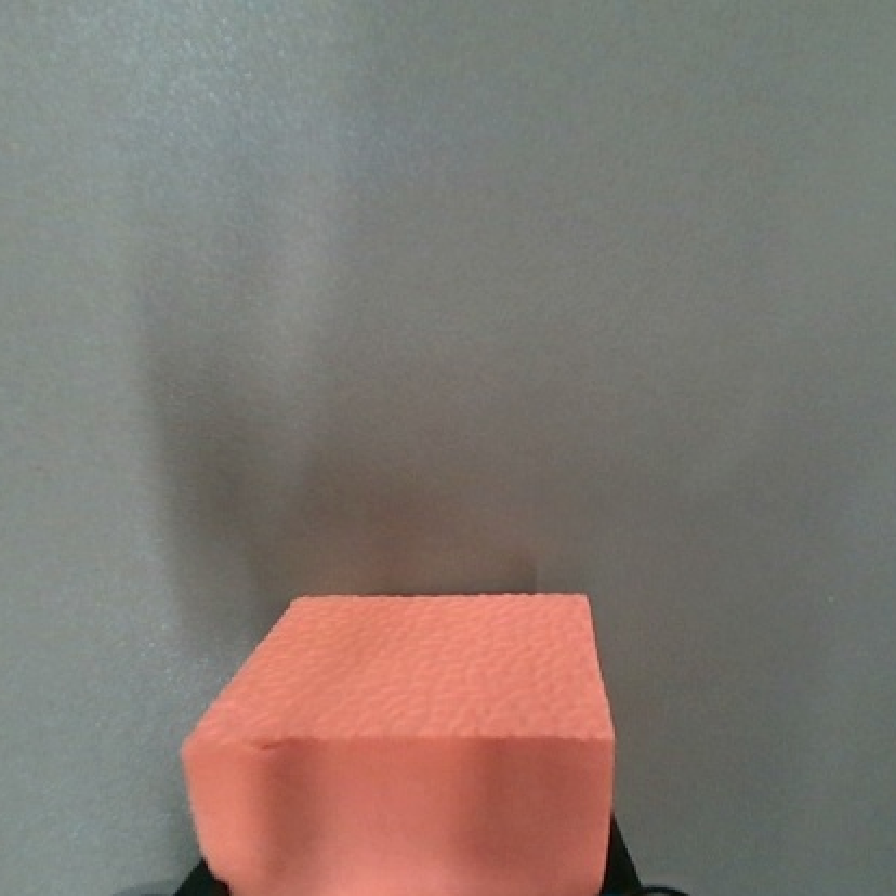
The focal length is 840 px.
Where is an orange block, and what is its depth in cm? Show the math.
Location: (397, 767)
Opposite edges: (193, 817), (609, 817)
Span in the image = 609 - 193 = 416 px
Actual span ~ 5.7 cm
Distance from the camera = focal length * actual span / span in the image = 840 * 5.7 / 416 = 11.5 cm
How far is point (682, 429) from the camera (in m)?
0.167
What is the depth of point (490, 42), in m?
0.144
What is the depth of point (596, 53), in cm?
14.6
